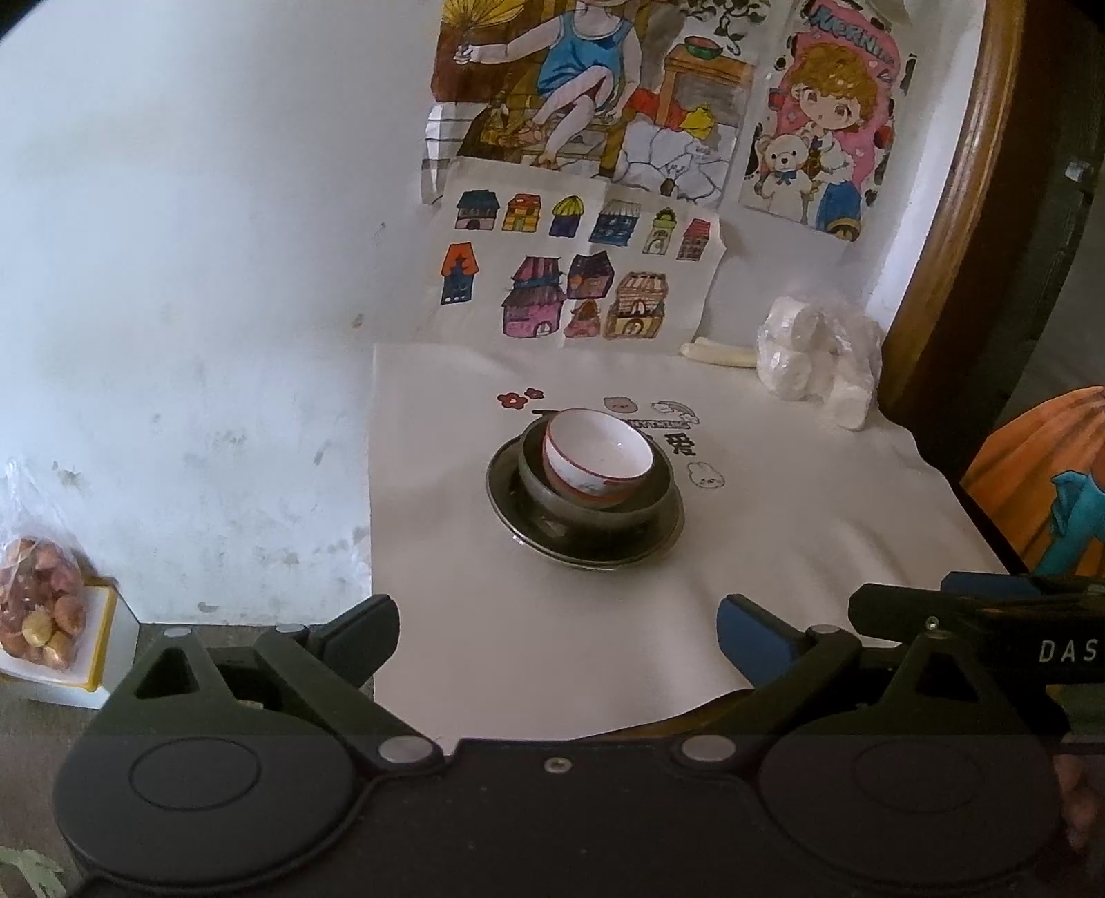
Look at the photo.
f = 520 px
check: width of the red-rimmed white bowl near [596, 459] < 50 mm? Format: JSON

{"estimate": false}

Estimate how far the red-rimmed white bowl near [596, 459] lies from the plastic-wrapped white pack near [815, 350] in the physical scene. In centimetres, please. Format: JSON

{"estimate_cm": 47.0}

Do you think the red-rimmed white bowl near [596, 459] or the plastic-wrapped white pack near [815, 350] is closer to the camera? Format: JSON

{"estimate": "red-rimmed white bowl"}

